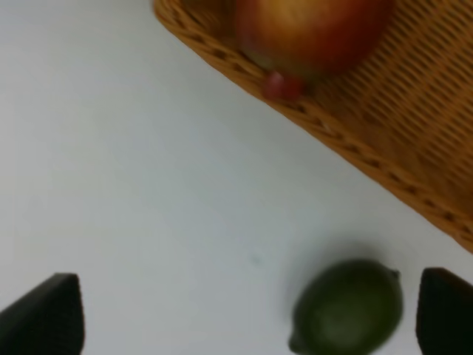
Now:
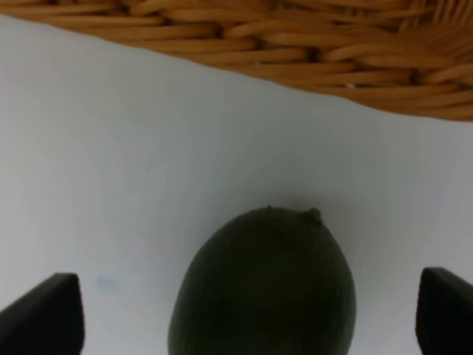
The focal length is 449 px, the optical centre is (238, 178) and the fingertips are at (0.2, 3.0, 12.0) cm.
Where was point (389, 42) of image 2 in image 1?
out of view
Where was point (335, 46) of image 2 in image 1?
[459, 217]
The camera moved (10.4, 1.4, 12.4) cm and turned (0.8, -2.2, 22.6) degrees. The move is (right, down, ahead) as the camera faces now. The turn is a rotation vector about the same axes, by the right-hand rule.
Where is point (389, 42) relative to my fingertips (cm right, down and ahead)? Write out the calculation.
In image 1: out of view, so can't triangulate
Depth by eye ≈ 17.0 cm
Right of the camera = (x - centre x) × depth / focal length = (389 - 238) × 17.0 / 449 = 5.7 cm
Down from the camera = (y - centre y) × depth / focal length = (42 - 178) × 17.0 / 449 = -5.1 cm
From the fingertips = (right, down, depth) - fingertips = (5.7, -5.1, 17.0) - (0.2, 3.0, 12.0) = (5.5, -8.1, 5.0) cm
Would closing now pinch that exact spot? no
